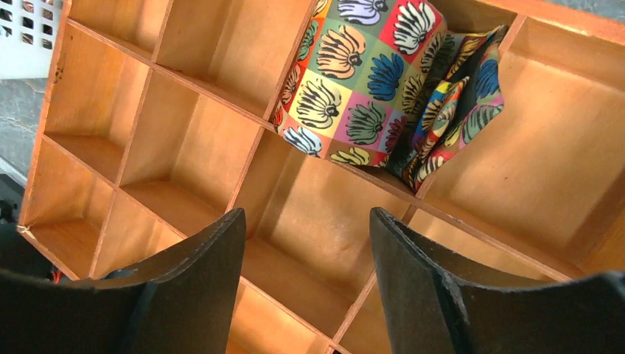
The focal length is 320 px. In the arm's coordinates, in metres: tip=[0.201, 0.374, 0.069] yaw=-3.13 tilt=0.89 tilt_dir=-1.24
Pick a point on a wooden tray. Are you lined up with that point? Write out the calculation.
Wooden tray: pixel (161, 151)
Where the gripper would land if it went straight down: (340, 200)
Offset right in the image ≈ -0.128 m
Offset up in the image ≈ 0.031 m
Image right, in the arm's axes = (cos(yaw), sin(yaw)) = (cos(-3.13), sin(-3.13)) = (-1.000, -0.012)
Image up, in the arm's axes = (-sin(yaw), cos(yaw)) = (0.012, -1.000)
Move = offset right × image right + offset up × image up = -0.128 × (-1.000, -0.012) + 0.031 × (0.012, -1.000) = (0.128, -0.029) m
Goal = tip + move = (0.201, 0.374) + (0.128, -0.029) = (0.329, 0.345) m
Length of the move = √(0.128² + (-0.029)²) = 0.131 m
Lined up (within 0.02 m)? 0.131 ≥ 0.02, so no
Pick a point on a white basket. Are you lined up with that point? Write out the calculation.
White basket: pixel (33, 22)
Where the gripper would land if it went straight down: (340, 200)
Offset right in the image ≈ -0.205 m
Offset up in the image ≈ 0.121 m
Image right, in the arm's axes = (cos(yaw), sin(yaw)) = (cos(-3.13), sin(-3.13)) = (-1.000, -0.012)
Image up, in the arm's axes = (-sin(yaw), cos(yaw)) = (0.012, -1.000)
Move = offset right × image right + offset up × image up = -0.205 × (-1.000, -0.012) + 0.121 × (0.012, -1.000) = (0.206, -0.119) m
Goal = tip + move = (0.201, 0.374) + (0.206, -0.119) = (0.407, 0.255) m
Length of the move = √(0.206² + (-0.119)²) = 0.238 m
Lined up (within 0.02 m)? 0.238 ≥ 0.02, so no
